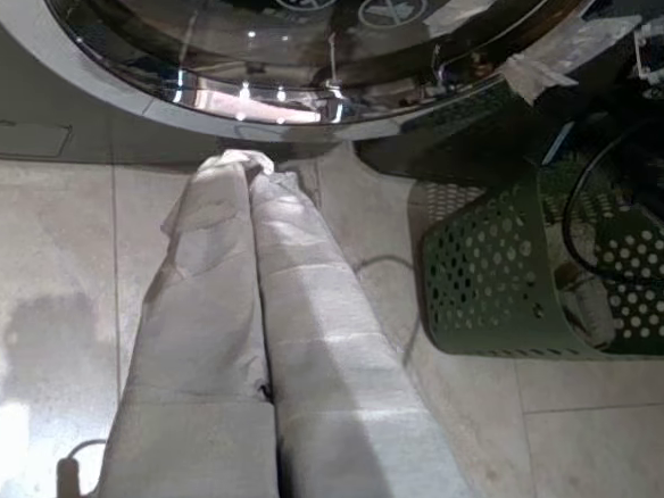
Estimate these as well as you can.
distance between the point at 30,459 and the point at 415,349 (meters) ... 0.62
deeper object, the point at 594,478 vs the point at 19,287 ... point at 594,478
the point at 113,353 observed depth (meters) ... 1.01
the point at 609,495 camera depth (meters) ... 1.37
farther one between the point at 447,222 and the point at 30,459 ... point at 447,222
